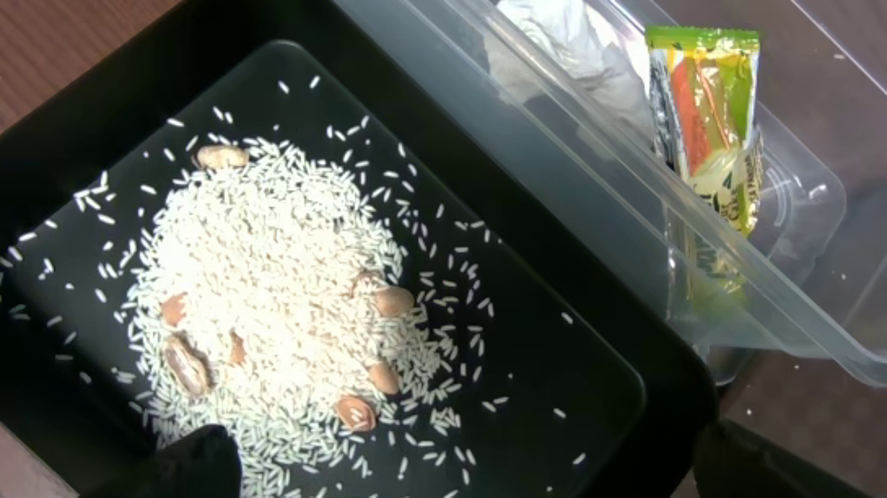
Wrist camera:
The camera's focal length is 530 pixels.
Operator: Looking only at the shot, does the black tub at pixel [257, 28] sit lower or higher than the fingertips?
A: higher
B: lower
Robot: A
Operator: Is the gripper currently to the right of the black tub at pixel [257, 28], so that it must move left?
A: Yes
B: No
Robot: A
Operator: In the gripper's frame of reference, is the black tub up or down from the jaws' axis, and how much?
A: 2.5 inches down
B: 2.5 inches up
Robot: B
